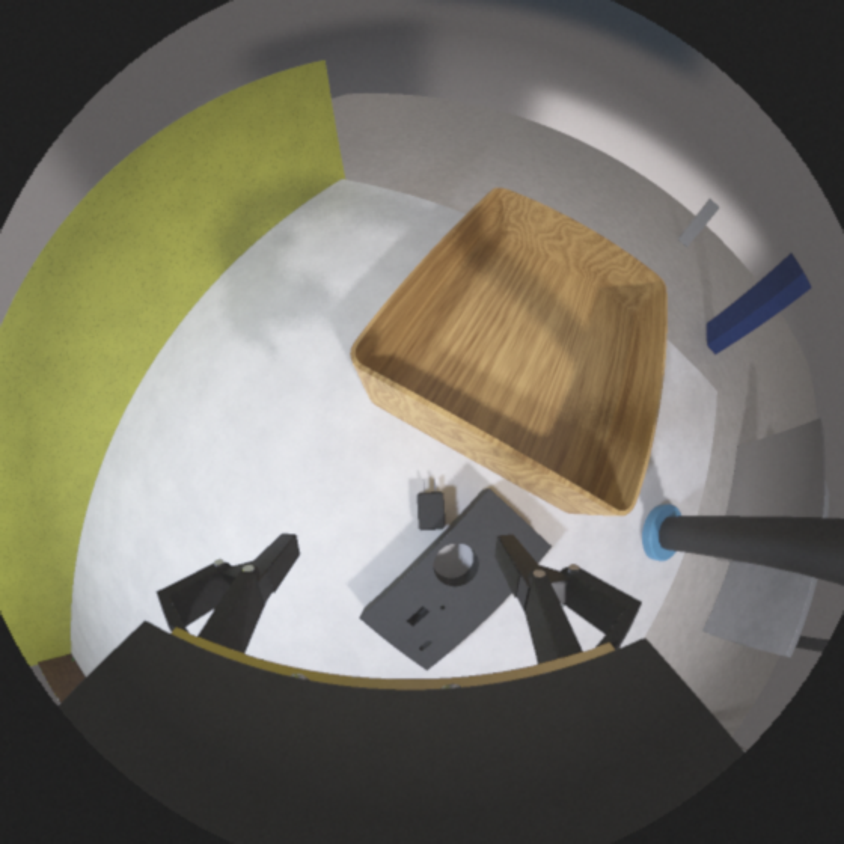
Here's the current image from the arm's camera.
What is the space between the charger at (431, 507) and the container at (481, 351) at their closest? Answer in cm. 4.2 cm
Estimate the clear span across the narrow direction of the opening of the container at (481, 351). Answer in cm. 31.8 cm
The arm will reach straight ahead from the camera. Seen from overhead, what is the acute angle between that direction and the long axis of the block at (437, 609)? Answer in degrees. 40°
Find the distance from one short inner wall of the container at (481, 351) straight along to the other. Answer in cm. 39.2 cm
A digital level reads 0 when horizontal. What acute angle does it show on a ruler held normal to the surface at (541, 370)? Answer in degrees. 90°
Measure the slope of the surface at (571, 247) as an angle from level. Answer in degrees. 90°
